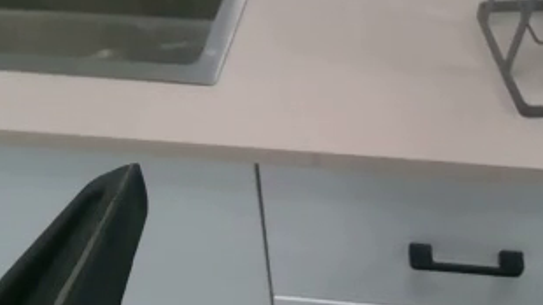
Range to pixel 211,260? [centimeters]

51.6 cm

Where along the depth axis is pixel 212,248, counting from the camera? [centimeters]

50.1 cm

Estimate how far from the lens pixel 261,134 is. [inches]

15.8 in

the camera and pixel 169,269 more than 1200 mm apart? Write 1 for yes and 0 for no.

0

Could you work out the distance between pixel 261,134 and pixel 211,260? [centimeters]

16.7 cm

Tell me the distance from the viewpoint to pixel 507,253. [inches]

18.2 in

